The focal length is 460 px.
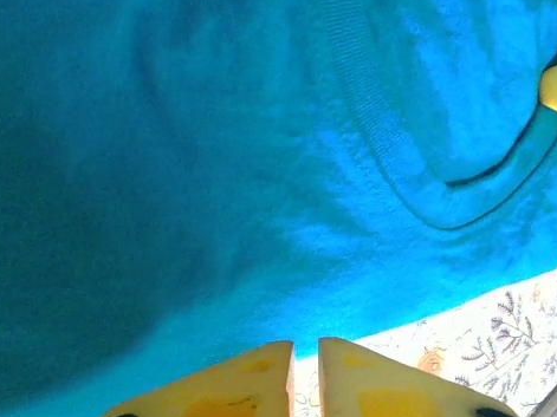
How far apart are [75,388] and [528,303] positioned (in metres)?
0.279

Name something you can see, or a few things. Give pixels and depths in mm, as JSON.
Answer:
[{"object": "t-shirt", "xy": [212, 123], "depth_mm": 116}]

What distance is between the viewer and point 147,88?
0.354ft

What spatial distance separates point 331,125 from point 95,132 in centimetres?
6.1

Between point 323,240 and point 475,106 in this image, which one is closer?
point 323,240

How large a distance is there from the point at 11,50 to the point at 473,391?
0.106 metres

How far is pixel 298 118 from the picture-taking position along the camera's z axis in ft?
0.408

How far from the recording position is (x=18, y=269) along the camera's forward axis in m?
0.105

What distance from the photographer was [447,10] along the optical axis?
0.141 metres

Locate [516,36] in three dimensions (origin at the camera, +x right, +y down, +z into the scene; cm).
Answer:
(8.9, -6.5, 16.6)

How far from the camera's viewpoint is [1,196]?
0.100 metres

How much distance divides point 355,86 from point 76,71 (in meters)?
0.070

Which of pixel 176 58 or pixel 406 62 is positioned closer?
pixel 176 58

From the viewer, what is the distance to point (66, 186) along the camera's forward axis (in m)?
0.106

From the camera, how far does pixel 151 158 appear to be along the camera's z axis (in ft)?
0.370

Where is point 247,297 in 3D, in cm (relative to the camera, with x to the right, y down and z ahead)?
(-0.9, 2.5, 13.1)

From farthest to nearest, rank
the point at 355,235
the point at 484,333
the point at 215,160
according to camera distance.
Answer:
the point at 484,333
the point at 355,235
the point at 215,160

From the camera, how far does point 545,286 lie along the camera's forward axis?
1.006ft
